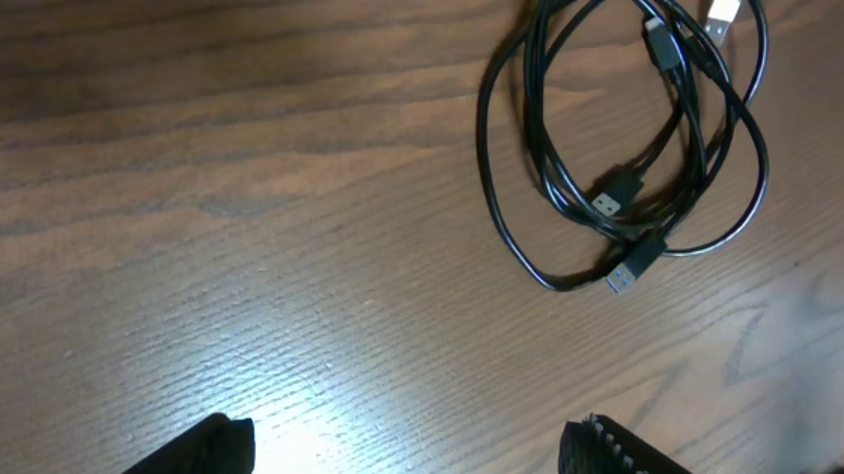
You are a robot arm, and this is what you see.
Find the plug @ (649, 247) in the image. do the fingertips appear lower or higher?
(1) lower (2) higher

1

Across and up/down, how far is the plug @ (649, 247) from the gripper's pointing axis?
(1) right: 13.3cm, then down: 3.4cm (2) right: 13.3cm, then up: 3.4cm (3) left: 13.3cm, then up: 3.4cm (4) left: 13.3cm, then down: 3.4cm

1

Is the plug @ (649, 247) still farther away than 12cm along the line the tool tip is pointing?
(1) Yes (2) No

1

